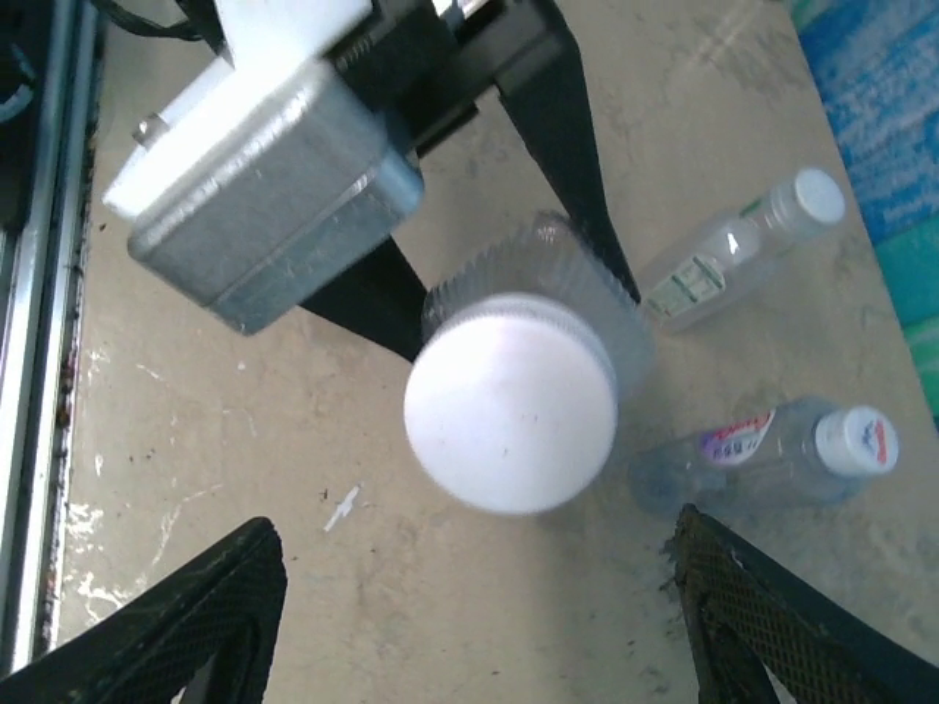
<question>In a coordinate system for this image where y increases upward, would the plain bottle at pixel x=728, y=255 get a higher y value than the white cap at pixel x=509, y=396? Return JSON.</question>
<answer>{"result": "yes"}</answer>
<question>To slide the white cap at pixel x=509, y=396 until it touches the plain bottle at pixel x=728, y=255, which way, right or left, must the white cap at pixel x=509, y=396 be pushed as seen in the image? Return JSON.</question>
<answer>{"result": "right"}</answer>
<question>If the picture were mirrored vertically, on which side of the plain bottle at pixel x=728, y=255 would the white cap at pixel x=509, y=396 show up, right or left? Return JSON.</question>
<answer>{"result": "left"}</answer>
